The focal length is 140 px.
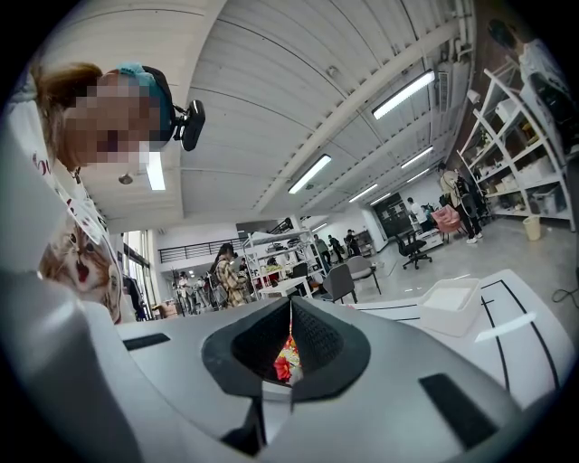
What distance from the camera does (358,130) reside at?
2243 mm

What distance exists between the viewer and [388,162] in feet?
12.298

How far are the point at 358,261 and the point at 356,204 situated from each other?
9.841 feet

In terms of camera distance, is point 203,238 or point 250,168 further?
point 203,238

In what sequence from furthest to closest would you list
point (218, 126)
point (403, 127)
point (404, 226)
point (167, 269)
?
point (404, 226)
point (167, 269)
point (403, 127)
point (218, 126)

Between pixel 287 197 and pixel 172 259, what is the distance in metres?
4.394

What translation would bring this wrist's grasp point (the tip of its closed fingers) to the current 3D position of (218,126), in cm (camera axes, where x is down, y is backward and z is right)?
(-142.9, -131.4, -96.7)

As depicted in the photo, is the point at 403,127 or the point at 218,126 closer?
the point at 218,126

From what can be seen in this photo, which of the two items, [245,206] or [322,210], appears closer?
[245,206]

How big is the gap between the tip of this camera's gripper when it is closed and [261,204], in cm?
375.8

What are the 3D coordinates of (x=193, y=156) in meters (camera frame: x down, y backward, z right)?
(-1.121, -1.679, -1.519)

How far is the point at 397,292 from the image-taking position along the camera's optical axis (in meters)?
1.803

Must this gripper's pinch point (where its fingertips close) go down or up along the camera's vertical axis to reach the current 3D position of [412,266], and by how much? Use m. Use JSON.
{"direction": "down", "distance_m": 0.773}

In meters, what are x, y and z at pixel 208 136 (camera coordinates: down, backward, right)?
(-1.294, -1.489, -1.151)

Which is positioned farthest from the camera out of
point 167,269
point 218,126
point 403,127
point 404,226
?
point 404,226

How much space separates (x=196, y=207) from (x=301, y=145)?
273.1cm

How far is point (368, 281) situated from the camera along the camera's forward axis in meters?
2.919

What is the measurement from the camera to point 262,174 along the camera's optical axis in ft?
8.965

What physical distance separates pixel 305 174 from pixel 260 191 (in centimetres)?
127.1

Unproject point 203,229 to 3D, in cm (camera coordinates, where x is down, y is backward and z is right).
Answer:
(-1.4, -413.5, -300.3)

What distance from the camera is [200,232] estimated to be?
409.6 centimetres

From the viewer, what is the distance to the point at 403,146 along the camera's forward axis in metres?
3.009

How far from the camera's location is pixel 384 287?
7.303 ft

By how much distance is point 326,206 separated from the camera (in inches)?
195.32

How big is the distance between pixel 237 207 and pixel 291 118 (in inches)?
104.57

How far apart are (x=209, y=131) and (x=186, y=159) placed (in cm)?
60.9

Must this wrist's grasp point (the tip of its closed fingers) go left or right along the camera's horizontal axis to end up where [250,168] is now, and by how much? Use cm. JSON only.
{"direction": "left", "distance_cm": 80.1}
